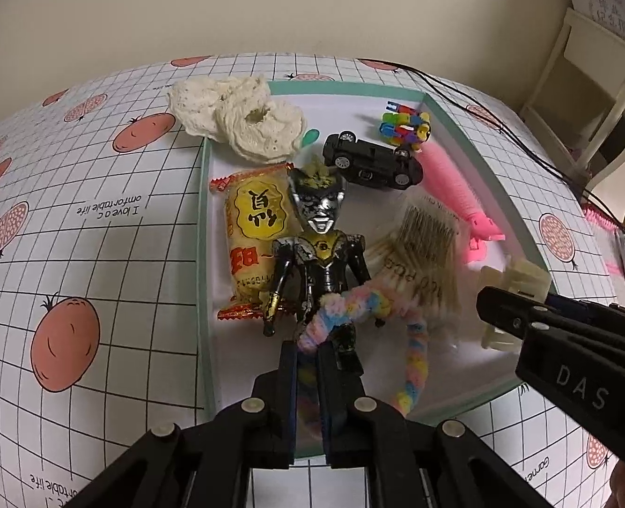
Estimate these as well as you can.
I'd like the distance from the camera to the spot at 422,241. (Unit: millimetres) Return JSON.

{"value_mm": 151}

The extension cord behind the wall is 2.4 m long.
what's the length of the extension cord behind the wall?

2.4 m

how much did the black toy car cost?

Can't tell the price from a photo.

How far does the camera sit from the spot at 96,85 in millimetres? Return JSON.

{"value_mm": 316}

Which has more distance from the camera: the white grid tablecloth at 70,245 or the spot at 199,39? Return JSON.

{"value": "spot at 199,39"}

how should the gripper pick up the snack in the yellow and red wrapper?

Gently, by the wrapper edge, without crushing it.

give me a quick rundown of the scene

A white tray with a green rim sits on a white grid-patterned cloth with reddish fruit prints. It holds a black and silver action figure, a packaged snack, a black toy car, a pastel fuzzy loop, a cream fabric bundle and a few other small items. Black gripper parts come in from the bottom and right, and dark cables run along the upper right.

